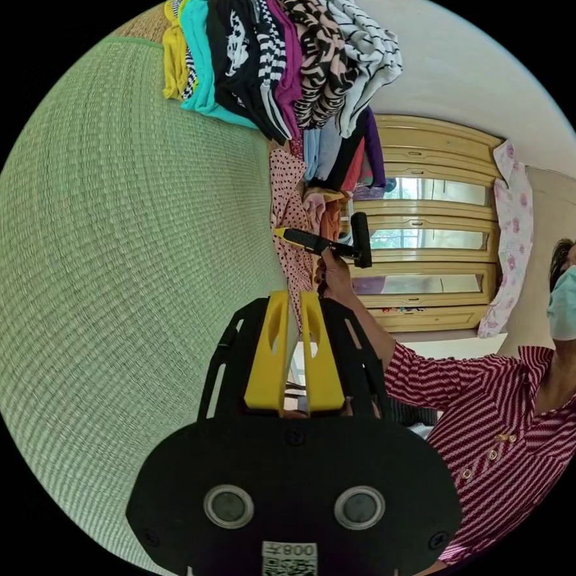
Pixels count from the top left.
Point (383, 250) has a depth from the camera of 49.6 inches.
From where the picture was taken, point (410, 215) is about 42.7 inches away.
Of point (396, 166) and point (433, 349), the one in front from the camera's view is point (396, 166).
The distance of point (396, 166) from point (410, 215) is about 14.7 inches.
